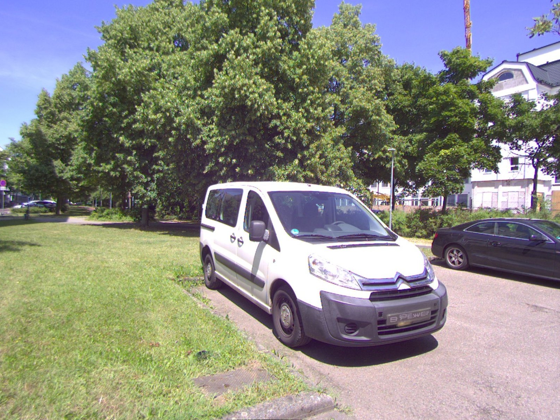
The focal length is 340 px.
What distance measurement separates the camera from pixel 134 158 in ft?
55.3

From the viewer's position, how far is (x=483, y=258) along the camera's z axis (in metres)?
8.52

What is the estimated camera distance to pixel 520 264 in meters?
7.72

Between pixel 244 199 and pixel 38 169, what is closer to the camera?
pixel 244 199

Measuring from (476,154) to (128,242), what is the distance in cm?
1635

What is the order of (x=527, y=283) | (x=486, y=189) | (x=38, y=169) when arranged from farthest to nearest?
1. (x=486, y=189)
2. (x=38, y=169)
3. (x=527, y=283)

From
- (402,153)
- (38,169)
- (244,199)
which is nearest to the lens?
(244,199)

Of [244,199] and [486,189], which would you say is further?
[486,189]

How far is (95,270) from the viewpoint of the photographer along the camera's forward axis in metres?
6.08

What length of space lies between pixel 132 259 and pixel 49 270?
84.4 inches

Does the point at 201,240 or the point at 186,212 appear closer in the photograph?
the point at 201,240

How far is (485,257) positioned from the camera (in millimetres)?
8458

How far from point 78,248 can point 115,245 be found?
1821mm

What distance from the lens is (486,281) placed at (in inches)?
294

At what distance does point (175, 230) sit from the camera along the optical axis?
1725 centimetres

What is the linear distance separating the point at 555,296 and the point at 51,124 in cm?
3740

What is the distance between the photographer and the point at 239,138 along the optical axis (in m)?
12.9

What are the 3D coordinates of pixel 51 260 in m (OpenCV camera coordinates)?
(-4.24, 0.90, 6.25)

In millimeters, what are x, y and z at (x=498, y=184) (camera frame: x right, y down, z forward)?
(28146, -3178, 45498)

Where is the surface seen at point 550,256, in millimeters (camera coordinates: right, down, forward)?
(5485, 907, 7200)

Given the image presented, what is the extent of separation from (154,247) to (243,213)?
20.1ft

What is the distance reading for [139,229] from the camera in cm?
1718

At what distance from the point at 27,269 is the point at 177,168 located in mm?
10433
